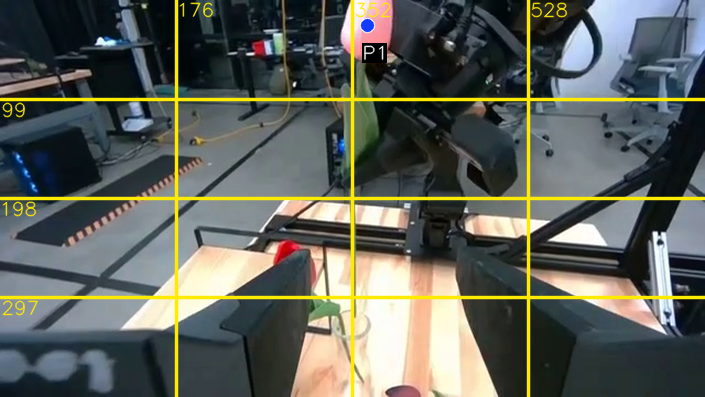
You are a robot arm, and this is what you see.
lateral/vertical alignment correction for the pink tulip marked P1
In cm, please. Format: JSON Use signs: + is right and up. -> {"right_cm": -0.3, "up_cm": 8.3}
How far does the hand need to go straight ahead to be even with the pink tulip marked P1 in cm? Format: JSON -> {"result_cm": 15.0}
